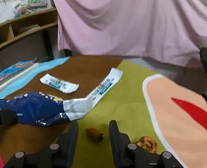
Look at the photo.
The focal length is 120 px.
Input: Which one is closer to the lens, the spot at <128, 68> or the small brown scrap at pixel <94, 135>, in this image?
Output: the small brown scrap at pixel <94, 135>
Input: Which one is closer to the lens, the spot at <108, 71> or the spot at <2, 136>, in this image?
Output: the spot at <2, 136>
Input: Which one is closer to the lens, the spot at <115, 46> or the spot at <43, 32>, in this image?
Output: the spot at <115, 46>
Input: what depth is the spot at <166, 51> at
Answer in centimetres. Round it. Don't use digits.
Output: seventy-eight centimetres
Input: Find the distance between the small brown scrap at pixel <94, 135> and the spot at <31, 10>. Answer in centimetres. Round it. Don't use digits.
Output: one hundred one centimetres
